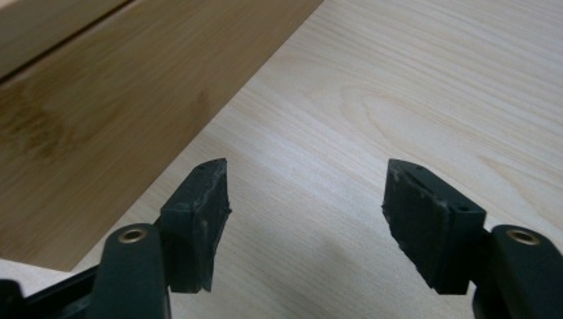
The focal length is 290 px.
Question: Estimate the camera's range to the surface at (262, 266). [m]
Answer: 0.118m or so.

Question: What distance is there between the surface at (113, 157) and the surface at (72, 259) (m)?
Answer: I get 0.044m.

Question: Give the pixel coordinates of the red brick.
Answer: I don't see the red brick anywhere in the frame.

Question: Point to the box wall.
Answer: (100, 113)

